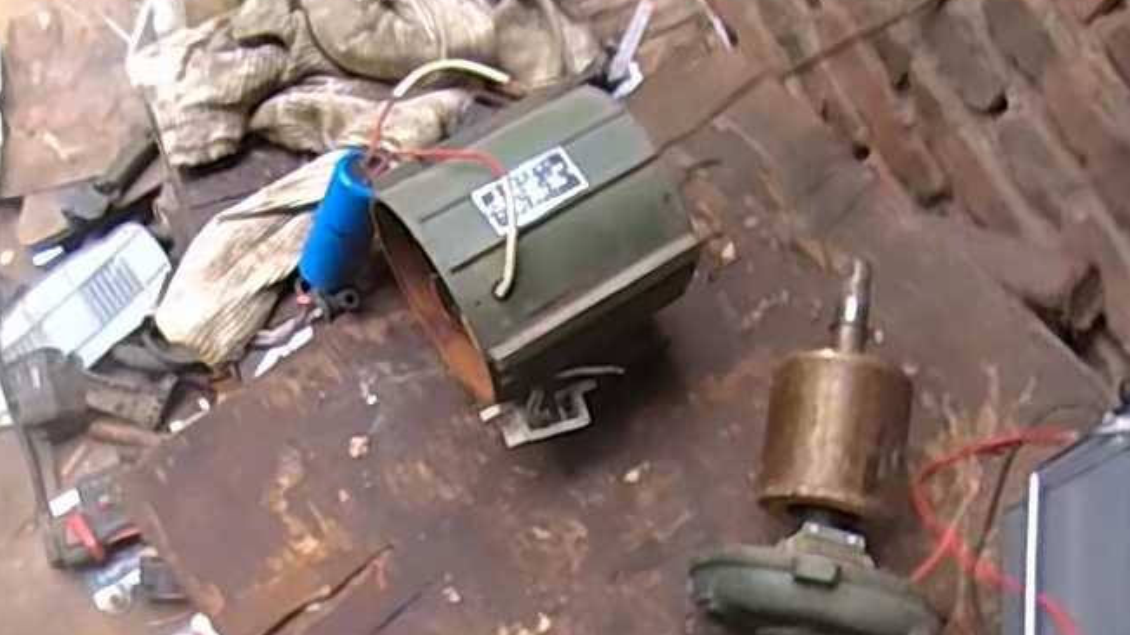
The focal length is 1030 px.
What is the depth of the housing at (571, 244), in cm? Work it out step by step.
Opposite edges: (407, 305), (671, 167)
Real size: about 15.9 cm
Size in pixels = sqrt((671 - 407)^2 + (305 - 167)^2) = 298 px
Distance from the camera = focal length * real size / size in pixels = 1030 * 15.9 / 298 = 55.0 cm
